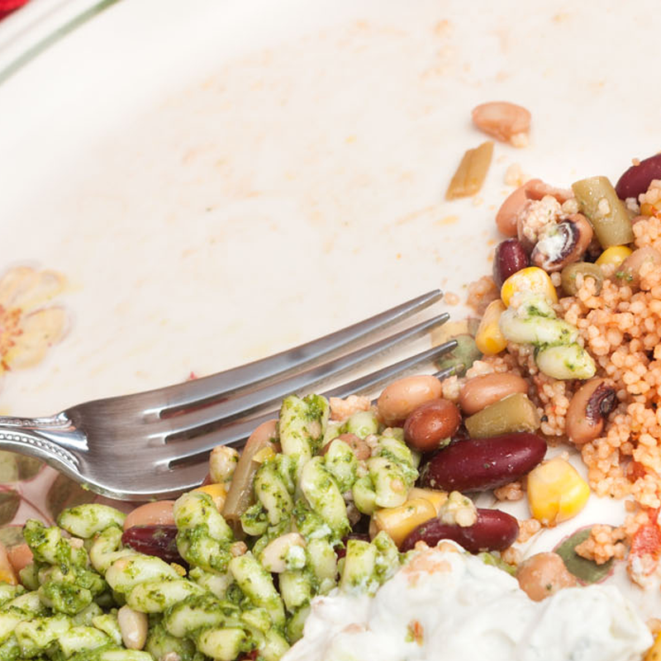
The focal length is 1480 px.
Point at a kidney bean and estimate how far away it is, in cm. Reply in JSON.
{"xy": [483, 462], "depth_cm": 22.2}
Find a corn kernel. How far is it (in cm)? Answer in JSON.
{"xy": [404, 518], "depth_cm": 21.6}
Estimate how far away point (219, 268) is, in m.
0.275
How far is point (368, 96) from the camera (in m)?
0.292
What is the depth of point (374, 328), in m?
0.253
